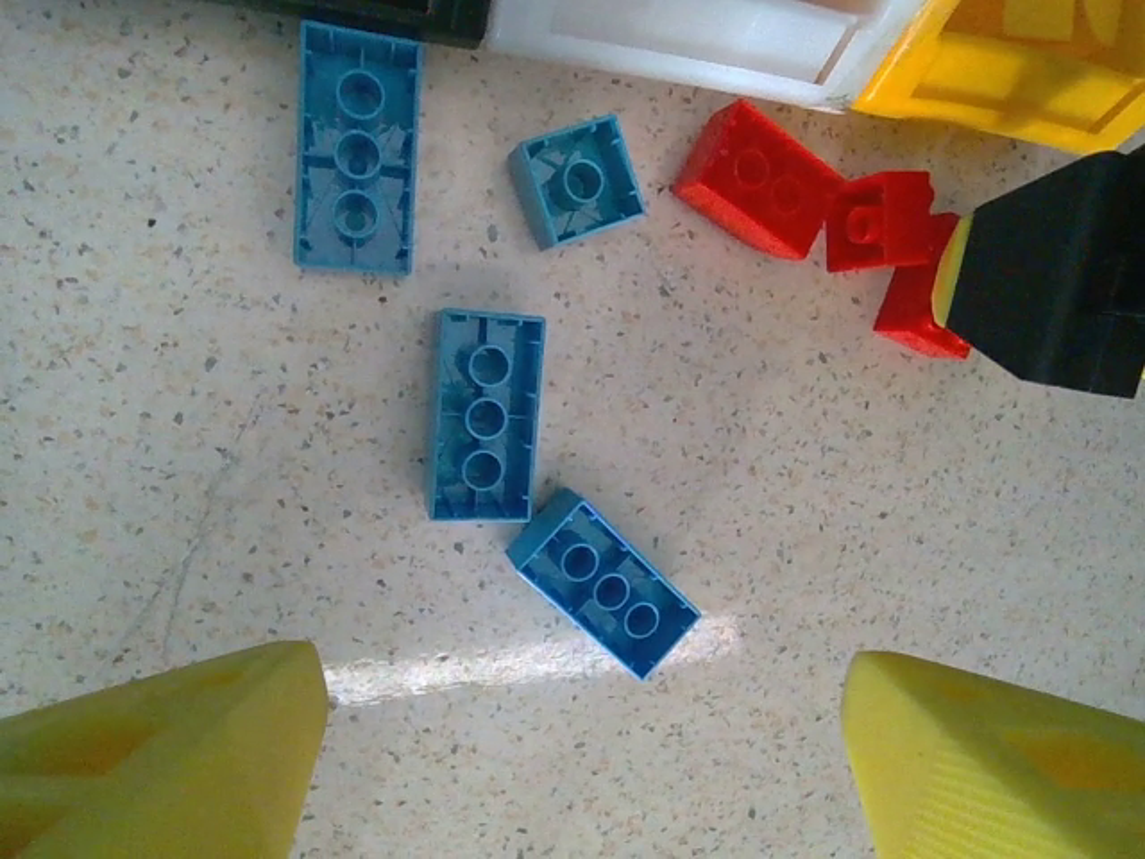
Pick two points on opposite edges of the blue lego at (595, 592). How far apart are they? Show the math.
Actual span: about 3.2 cm
Edges: (570, 618), (636, 550)
Apparent span = sqrt((636 - 570)^2 + (618 - 550)^2) = 95 px
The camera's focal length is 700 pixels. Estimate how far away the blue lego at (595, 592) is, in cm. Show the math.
Depth = focal length * actual span / apparent span = 700 * 3.2 / 95 = 23.6 cm
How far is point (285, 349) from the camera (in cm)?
21.3
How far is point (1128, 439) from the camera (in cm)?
33.0
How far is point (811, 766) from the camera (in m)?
0.30
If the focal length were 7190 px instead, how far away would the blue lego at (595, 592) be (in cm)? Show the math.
Depth = focal length * actual span / apparent span = 7190 * 3.2 / 95 = 242.2 cm
